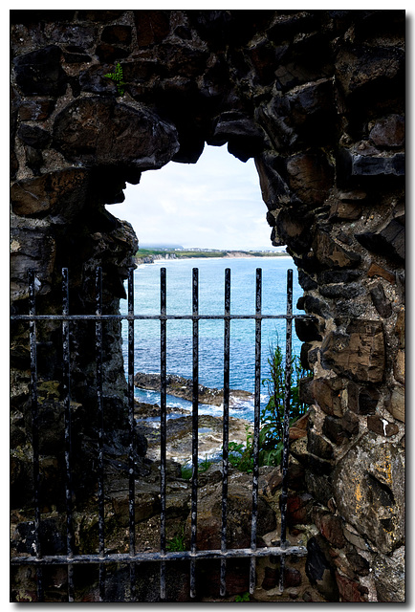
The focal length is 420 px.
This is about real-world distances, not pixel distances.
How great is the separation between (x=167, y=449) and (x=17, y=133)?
517cm

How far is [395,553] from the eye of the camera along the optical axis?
80.7 inches

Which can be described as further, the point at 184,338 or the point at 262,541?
the point at 184,338

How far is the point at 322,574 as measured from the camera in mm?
2416

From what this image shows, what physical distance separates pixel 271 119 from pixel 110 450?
289 cm

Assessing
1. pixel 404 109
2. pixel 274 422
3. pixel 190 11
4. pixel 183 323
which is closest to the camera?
pixel 404 109

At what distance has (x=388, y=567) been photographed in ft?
6.83

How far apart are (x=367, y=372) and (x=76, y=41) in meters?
2.53

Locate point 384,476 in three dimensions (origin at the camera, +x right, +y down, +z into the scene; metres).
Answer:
(0.89, 0.86, 2.08)

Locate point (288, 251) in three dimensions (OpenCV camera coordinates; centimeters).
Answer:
(54, -37, 278)

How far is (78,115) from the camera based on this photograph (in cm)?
249

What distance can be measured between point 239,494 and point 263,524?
223mm

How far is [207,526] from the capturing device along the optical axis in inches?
100

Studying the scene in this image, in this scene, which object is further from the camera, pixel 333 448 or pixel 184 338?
pixel 184 338

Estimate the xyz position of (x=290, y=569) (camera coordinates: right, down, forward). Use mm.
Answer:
(507, 1616, 2549)

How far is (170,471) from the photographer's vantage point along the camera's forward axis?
12.0 ft

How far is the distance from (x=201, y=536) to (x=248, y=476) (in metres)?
0.64

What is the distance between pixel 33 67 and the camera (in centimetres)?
248

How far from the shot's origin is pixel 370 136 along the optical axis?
2111 millimetres

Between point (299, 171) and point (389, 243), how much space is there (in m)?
0.71

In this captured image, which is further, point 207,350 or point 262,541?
point 207,350

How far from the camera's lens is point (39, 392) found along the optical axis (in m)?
2.60

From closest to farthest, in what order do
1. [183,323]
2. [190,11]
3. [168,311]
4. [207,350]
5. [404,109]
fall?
[404,109]
[190,11]
[207,350]
[183,323]
[168,311]
